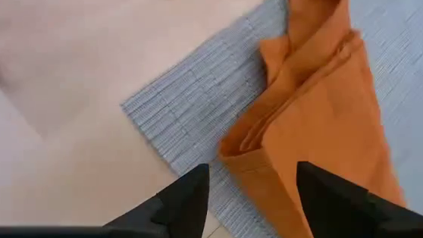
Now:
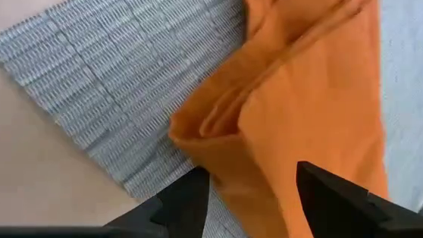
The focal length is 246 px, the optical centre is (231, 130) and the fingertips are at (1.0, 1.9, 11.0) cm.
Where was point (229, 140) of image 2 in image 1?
[254, 154]
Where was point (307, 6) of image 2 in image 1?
[309, 60]
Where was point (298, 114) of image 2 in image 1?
[308, 135]
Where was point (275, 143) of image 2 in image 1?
[292, 156]
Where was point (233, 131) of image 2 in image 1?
[257, 148]
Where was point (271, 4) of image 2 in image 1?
[282, 62]
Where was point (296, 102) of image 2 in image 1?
[306, 126]
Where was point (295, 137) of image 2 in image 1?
[308, 152]
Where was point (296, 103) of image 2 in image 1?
[306, 127]
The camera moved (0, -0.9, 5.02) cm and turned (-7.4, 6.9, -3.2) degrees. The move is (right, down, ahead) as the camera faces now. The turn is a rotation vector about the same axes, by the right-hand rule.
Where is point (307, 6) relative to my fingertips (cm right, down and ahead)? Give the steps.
Match in image 1: (309, 60)
Lens distortion: small
With the camera's turn undone = (309, 60) rotated by (7.4, -6.9, 3.2) degrees = (285, 31)
Disparity in y = 31 - 6 = 25 px
Pixels from centre = 31 - 130 = -99 px
Depth = (focal length * move down - pixels from centre * move ahead) / disparity = (246 * (-0.9) - (-99) * 5.02) / 25 = (-221.4 - (-496.98)) / 25 = 275.58 / 25 = 11.0 cm
Right of the camera = (x - centre x) * depth / focal length = (307 - 231) * 11.0 / 246 = 3.4 cm
Down from the camera = (y - centre y) * depth / focal length = (6 - 130) * 11.0 / 246 = -5.5 cm
Offset = (right, down, depth) - fingertips = (3.4, -5.5, 11.0) - (1.0, 1.9, 11.0) = (2.4, -7.4, 0.0) cm
Is that point where the fingertips would close? no
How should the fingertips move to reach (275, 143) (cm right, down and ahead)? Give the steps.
Match in image 1: (292, 156)
Lens distortion: small
With the camera's turn undone = (292, 156) rotated by (7.4, -6.9, 3.2) degrees = (260, 126)
Disparity in y = 126 - 143 = -17 px
Pixels from centre = 126 - 130 = -4 px
Depth = (focal length * move down - pixels from centre * move ahead) / disparity = (246 * (-0.9) - (-4) * 5.02) / (-17) = (-221.4 - (-20.08)) / (-17) = -201.32 / (-17) = 11.8 cm
Right of the camera = (x - centre x) * depth / focal length = (275 - 231) * 11.8 / 246 = 2.1 cm
Down from the camera = (y - centre y) * depth / focal length = (143 - 130) * 11.8 / 246 = 0.6 cm
Offset = (right, down, depth) - fingertips = (2.1, 0.6, 11.8) - (1.0, 1.9, 11.0) = (1.1, -1.3, 0.8) cm
Is that point where the fingertips would close? maybe
